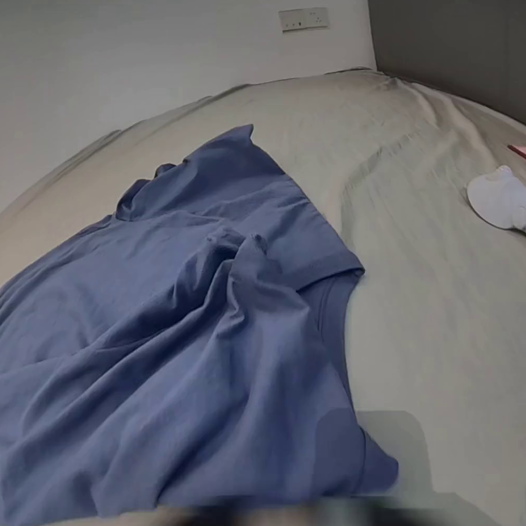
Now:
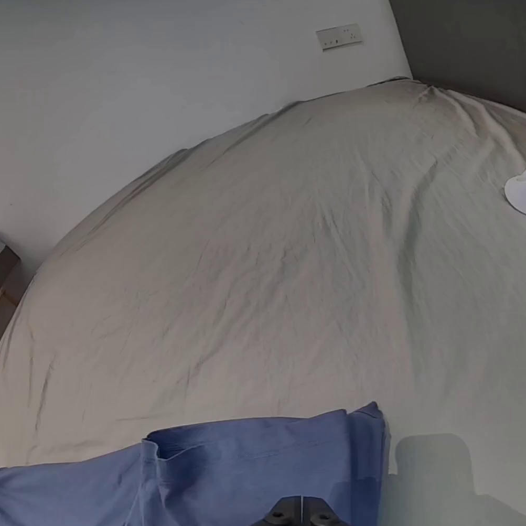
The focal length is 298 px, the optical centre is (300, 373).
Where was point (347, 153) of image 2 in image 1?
[274, 136]
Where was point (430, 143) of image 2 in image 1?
[378, 129]
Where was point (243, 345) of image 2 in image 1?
hidden
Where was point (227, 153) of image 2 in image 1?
[152, 135]
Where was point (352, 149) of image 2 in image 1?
[281, 132]
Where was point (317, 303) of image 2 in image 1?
hidden
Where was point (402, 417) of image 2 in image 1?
out of view
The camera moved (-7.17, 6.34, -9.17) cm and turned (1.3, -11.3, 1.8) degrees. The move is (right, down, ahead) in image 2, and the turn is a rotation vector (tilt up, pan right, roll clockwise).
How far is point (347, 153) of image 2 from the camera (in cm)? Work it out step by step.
Match in image 1: (274, 136)
Lens distortion: too large to triangulate
Depth ≈ 48.3 cm
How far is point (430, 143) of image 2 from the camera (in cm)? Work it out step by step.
Match in image 1: (378, 129)
Lens distortion: too large to triangulate
Depth ≈ 42.8 cm
